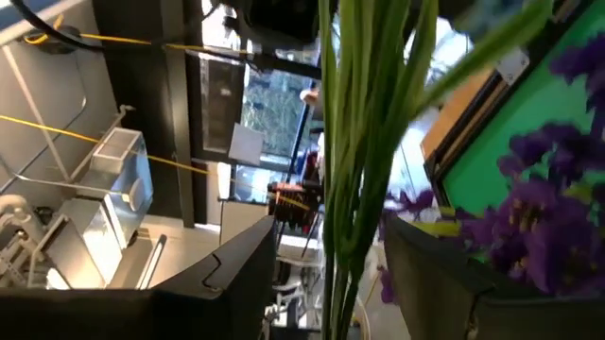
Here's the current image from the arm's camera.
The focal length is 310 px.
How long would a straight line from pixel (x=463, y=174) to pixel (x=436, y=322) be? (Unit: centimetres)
~68.1 cm
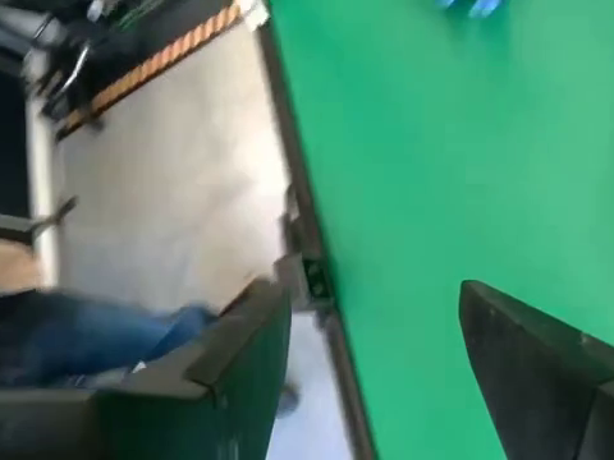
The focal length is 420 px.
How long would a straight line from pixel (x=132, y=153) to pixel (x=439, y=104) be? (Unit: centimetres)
~181.1 cm
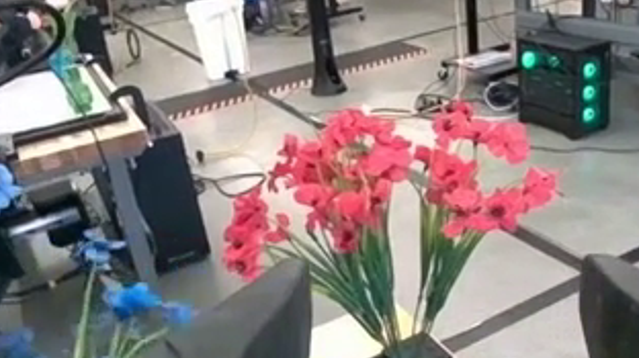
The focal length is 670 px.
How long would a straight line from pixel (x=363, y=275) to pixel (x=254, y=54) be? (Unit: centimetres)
~521.0 cm
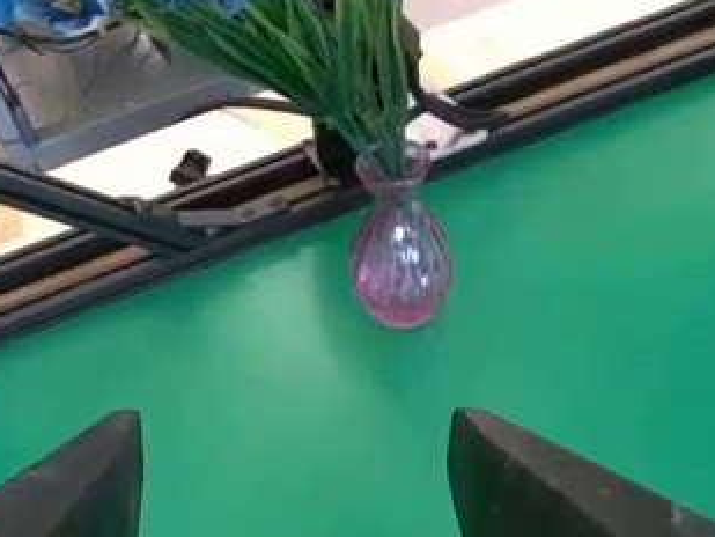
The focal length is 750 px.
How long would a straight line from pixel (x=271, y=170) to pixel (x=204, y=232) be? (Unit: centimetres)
~8.0 cm
